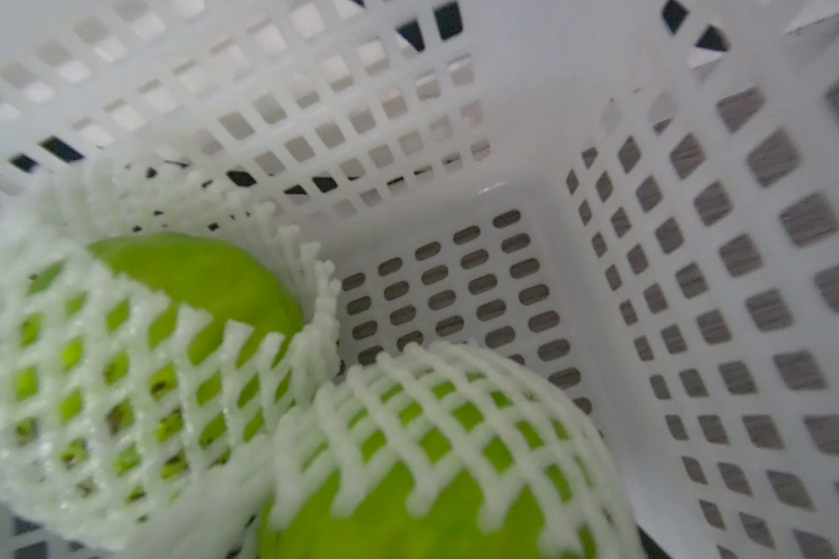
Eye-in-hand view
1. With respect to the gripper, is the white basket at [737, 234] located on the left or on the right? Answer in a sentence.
I'm going with right.
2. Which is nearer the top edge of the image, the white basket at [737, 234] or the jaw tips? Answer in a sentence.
The white basket at [737, 234] is closer to the top edge than the jaw tips.
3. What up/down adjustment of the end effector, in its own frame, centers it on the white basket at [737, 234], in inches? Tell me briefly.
2.6 inches up relative to the gripper axis.
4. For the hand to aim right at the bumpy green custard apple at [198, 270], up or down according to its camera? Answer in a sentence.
That's a move up.
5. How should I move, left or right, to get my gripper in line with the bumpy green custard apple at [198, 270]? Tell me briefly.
Left, that's it.
